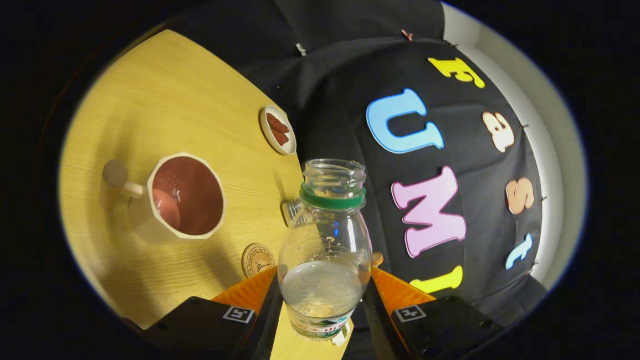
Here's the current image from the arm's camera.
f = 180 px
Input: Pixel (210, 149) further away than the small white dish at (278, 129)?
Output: no
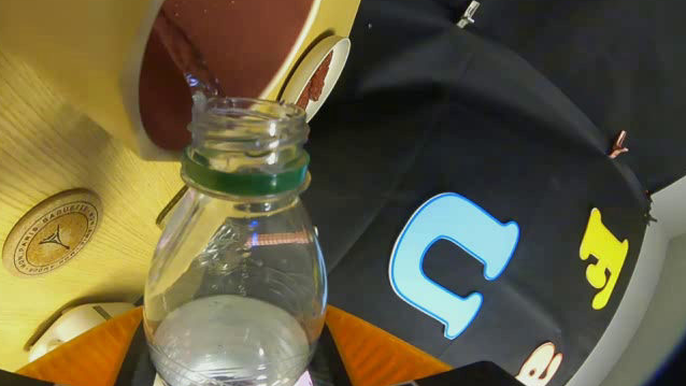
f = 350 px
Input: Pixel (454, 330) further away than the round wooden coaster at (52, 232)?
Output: yes
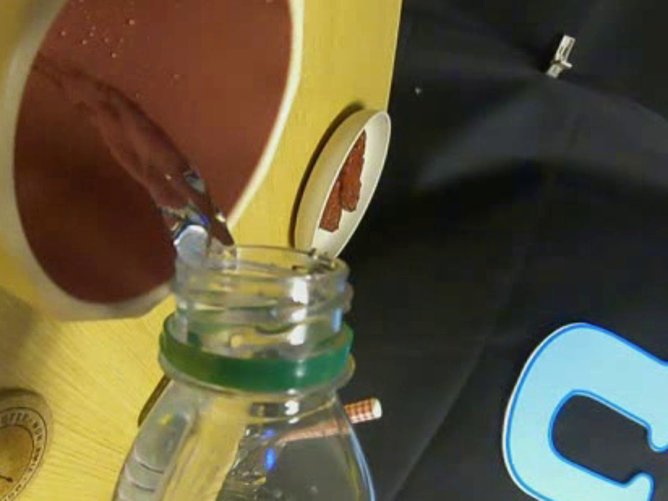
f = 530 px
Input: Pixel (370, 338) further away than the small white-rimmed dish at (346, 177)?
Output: yes
